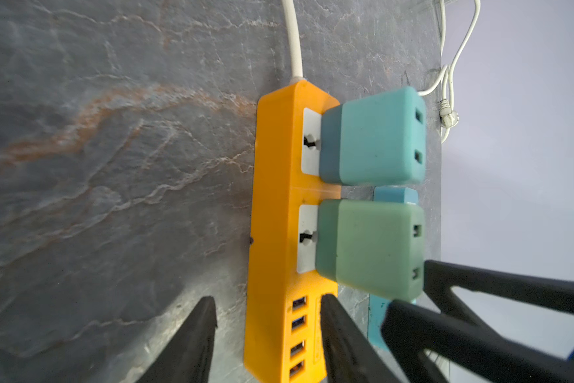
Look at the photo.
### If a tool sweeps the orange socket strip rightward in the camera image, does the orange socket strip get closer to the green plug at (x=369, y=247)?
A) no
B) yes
B)

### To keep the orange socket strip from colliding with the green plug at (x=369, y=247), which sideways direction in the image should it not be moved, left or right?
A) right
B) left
A)

